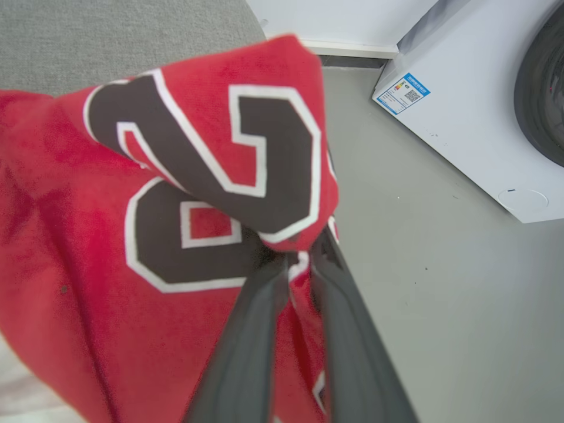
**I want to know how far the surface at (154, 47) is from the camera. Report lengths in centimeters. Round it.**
19 centimeters

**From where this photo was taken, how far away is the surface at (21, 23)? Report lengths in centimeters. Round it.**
16 centimeters

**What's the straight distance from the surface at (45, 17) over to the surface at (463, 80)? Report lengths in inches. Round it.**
25 inches

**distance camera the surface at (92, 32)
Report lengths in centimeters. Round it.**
17 centimeters

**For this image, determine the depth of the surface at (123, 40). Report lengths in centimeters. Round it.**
18 centimeters

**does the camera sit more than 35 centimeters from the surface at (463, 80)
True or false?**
True

